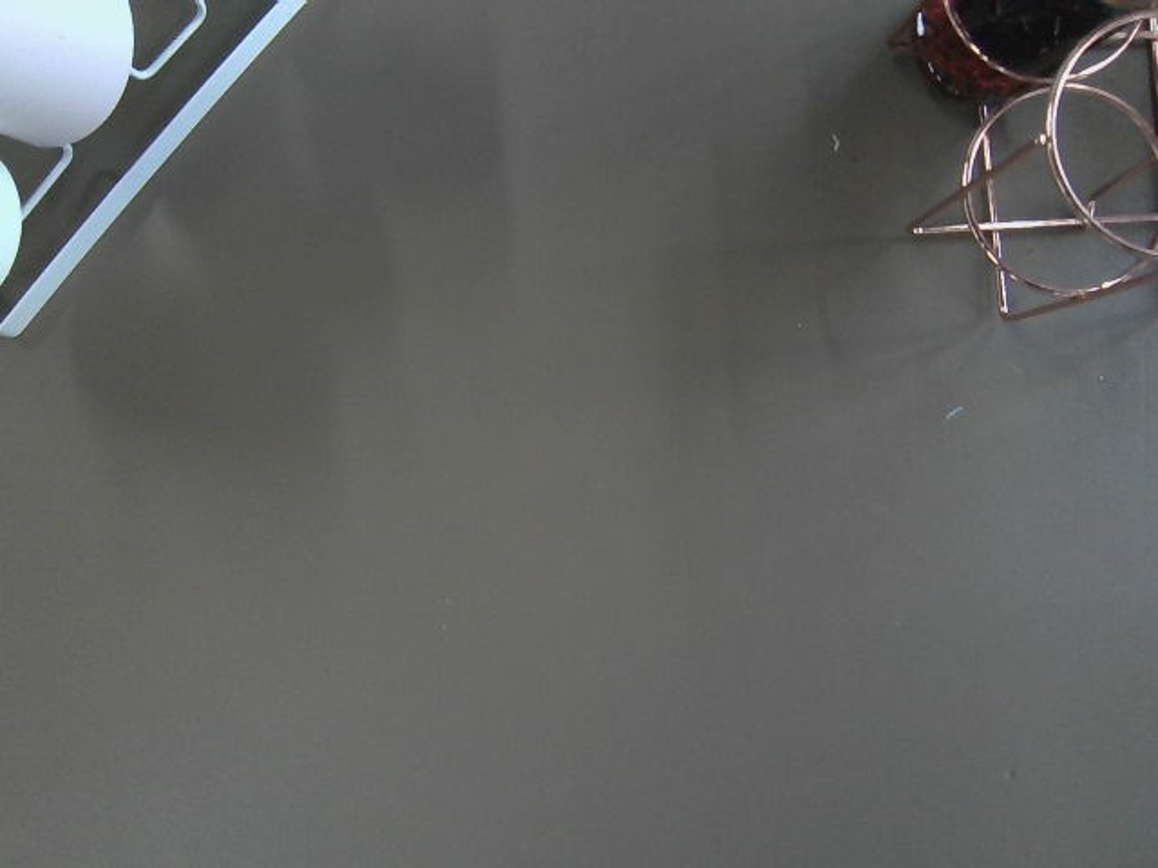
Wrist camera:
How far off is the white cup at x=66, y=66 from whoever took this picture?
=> 11.1 inches
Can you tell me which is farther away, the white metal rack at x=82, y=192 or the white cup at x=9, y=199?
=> The white metal rack
